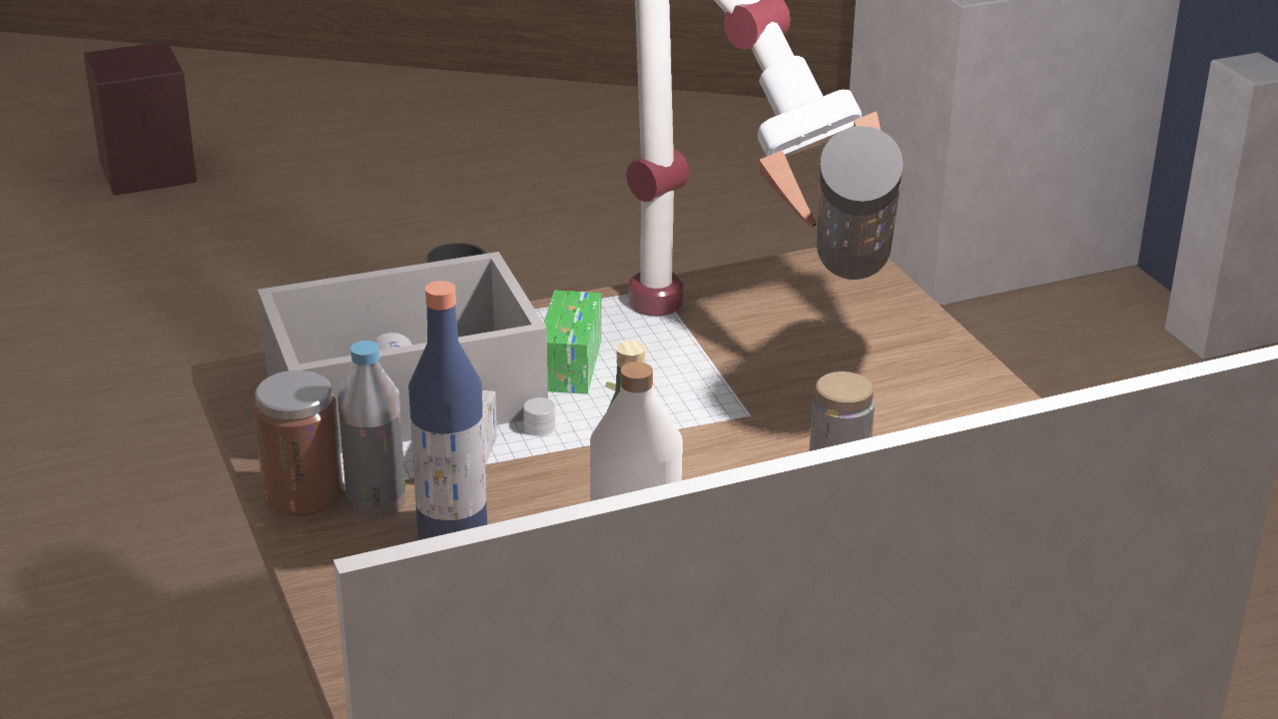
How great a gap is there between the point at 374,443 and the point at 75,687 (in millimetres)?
1250

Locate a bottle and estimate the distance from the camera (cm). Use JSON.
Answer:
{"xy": [446, 425], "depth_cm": 198.4}

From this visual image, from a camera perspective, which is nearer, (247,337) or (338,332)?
(338,332)

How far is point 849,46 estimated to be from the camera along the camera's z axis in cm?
497.9

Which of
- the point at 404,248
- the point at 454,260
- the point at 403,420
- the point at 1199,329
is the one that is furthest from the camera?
the point at 404,248

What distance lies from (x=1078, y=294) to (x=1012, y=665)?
2361 mm

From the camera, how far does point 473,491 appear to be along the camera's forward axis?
2041 mm

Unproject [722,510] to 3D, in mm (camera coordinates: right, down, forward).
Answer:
(74, 133, 1699)

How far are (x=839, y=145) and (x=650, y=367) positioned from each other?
1.369ft

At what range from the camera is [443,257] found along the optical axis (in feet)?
8.053

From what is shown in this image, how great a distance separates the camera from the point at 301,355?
2.357 meters

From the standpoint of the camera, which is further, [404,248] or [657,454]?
[404,248]

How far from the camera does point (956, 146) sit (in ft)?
12.951

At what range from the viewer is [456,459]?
2.008 m

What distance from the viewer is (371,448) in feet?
6.789

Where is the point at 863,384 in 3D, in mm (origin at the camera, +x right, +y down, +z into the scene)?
(242, 27, 2077)

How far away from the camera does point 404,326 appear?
2386 millimetres

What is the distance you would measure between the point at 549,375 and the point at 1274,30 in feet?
6.697
